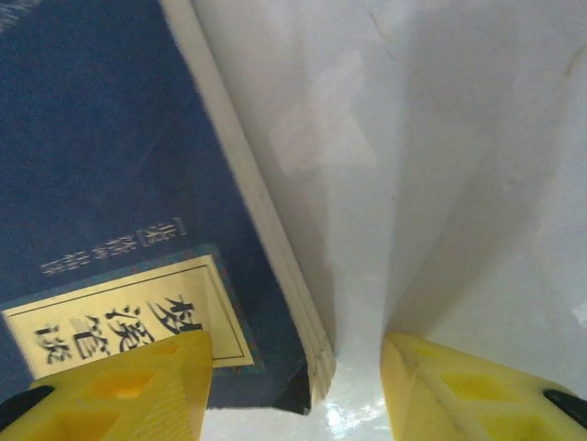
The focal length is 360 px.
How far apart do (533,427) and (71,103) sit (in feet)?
0.392

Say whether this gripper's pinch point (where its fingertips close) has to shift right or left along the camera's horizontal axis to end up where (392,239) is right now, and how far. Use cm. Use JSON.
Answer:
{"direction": "right", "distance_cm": 2.1}

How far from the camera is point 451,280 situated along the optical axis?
0.081m

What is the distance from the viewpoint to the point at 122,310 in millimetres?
103

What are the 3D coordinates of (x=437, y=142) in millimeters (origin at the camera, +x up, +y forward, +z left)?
(16, 72, -29)

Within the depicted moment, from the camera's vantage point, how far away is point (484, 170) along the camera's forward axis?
0.071m

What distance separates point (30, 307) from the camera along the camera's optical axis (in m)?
0.115

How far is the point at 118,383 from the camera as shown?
0.238 ft

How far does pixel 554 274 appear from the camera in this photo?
0.074m

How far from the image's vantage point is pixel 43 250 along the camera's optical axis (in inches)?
4.21

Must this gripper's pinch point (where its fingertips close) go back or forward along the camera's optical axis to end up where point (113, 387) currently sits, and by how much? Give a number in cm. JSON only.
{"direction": "back", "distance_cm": 2.2}

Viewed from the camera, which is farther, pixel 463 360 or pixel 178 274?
pixel 178 274

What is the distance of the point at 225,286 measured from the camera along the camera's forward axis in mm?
91

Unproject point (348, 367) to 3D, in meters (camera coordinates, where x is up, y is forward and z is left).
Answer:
(-0.040, 0.098, -0.016)

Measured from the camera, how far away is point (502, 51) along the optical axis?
6.4cm

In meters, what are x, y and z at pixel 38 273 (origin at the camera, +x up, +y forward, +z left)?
(-0.016, 0.110, 0.078)

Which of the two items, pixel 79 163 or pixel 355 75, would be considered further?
pixel 79 163

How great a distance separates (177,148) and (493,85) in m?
0.068

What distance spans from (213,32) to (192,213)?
0.042 m

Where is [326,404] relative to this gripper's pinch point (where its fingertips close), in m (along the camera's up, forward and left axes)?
(-0.020, 0.011, -0.009)

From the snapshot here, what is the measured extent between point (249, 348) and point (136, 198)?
4.9 cm

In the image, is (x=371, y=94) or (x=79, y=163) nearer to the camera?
(x=371, y=94)

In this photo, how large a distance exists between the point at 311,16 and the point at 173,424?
8.4 centimetres

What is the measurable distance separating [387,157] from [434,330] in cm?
4.3

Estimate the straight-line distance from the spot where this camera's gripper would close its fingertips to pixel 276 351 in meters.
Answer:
0.006
